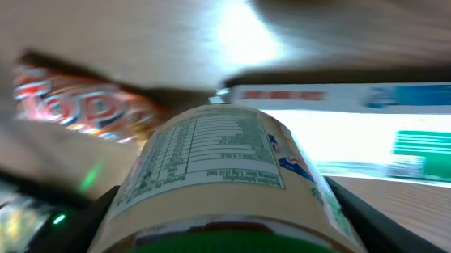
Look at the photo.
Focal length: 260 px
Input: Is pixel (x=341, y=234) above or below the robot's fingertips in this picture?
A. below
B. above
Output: A
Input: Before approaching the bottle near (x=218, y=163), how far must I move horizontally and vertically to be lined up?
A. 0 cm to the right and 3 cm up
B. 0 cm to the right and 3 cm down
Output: A
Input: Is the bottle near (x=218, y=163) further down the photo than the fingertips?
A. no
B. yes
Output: A
